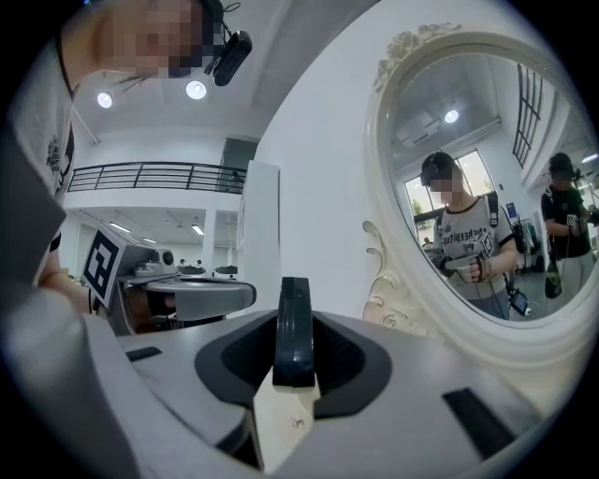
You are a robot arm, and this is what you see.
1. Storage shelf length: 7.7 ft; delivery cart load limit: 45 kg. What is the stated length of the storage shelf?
7.7 ft
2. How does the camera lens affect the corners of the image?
The corners are darkened to black by the circular edge of the wide-angle view.
3. From pixel (195, 124), how far is pixel (407, 148)? In meters, please.
roughly 5.18 m
4. How far from the point at (294, 327) is pixel (372, 275)? In meters, please.
roughly 0.28 m
5. How far away does the point at (294, 327) sit from the point where this was shot? In meters, please.
roughly 0.07 m
6. Q: distance between pixel (426, 243) and pixel (186, 181)? In meters, please.
roughly 4.24 m
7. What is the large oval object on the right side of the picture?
A mirror with an ornate frame
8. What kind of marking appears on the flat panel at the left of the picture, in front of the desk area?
It bears a black and white square marker resembling a fiducial tag.
